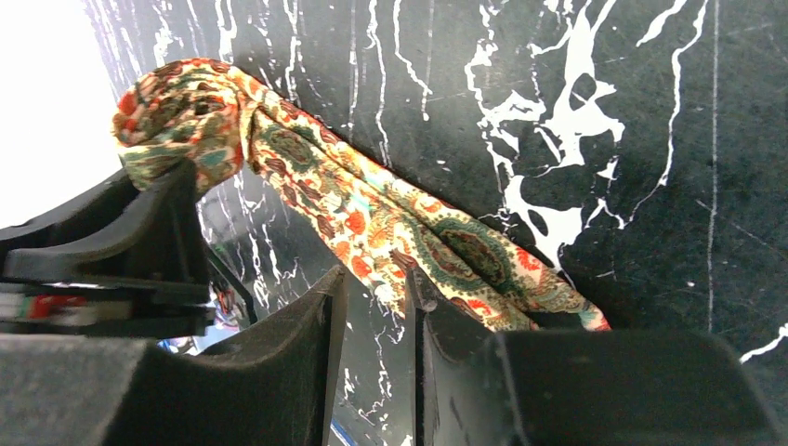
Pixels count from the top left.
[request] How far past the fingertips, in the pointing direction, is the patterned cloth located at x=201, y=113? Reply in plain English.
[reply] Along where the gripper points, the separation between its tips and the patterned cloth located at x=201, y=113 is 12.4 cm.
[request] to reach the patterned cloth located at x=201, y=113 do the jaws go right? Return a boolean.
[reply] false
